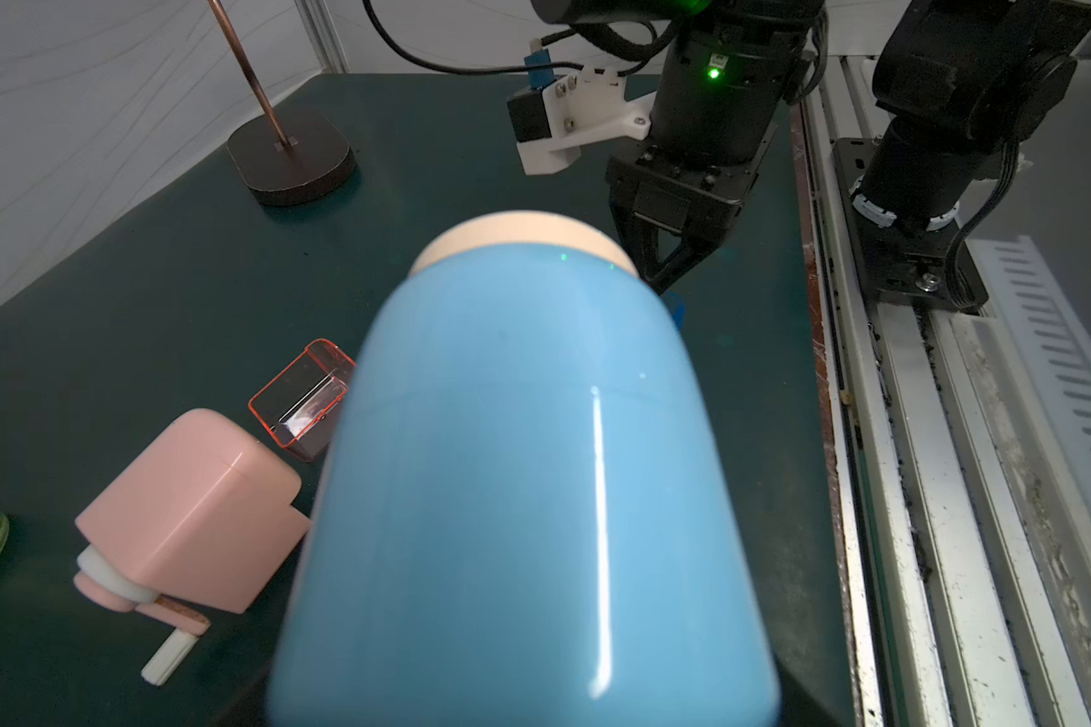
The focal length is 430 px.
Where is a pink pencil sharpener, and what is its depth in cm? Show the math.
Location: (191, 528)
Endpoints: (119, 474), (249, 604)
Apparent span = √((249 − 119)² + (604 − 474)²) = 184 px
Physical span ≈ 8.2 cm
Depth = focal length × physical span ÷ apparent span = 430 × 8.2 ÷ 184 = 19.2 cm
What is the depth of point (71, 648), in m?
0.221
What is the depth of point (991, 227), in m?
0.326
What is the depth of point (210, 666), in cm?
20.8
